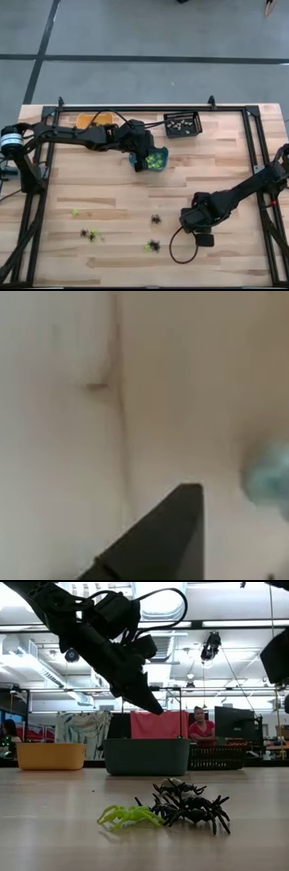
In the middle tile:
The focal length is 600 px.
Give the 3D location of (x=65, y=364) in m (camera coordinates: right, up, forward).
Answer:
(-0.015, 0.014, 0.120)

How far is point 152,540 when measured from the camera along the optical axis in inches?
3.27

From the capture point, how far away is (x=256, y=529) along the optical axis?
0.401 feet

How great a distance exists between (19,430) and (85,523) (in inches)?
0.93

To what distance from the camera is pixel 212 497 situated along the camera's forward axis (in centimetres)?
12.2

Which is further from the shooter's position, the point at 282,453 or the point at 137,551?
the point at 282,453

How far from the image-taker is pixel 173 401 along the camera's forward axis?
0.118 metres

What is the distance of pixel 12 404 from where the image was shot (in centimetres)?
12.4

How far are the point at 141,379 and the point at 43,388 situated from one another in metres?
0.020

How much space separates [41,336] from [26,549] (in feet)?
0.151

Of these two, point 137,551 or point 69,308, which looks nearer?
point 137,551

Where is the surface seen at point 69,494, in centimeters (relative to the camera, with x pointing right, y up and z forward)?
(-1.5, -1.2, 12.8)

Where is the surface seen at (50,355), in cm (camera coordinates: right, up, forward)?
(-1.8, 1.6, 12.0)

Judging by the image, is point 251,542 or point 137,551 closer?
point 137,551

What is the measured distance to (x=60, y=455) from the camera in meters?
0.126

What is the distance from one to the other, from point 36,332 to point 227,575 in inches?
2.46

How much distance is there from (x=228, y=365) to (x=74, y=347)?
3.0 centimetres

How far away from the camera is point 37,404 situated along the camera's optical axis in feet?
0.405

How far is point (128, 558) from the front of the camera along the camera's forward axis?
78 millimetres

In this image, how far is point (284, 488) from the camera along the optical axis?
4.61 inches
